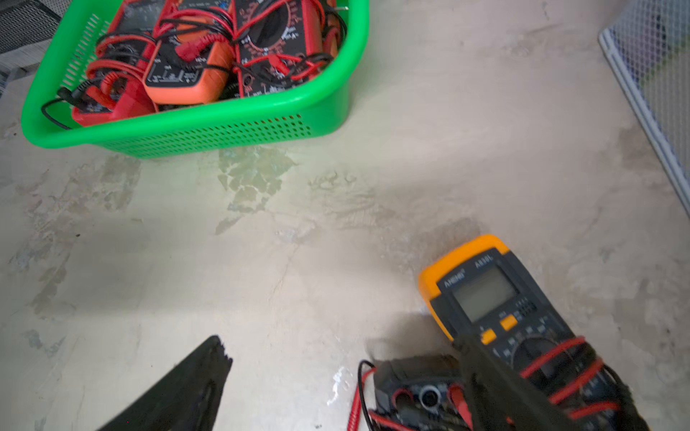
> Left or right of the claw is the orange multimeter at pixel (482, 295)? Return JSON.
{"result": "right"}
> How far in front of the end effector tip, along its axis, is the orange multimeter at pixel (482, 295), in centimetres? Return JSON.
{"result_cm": 6.6}
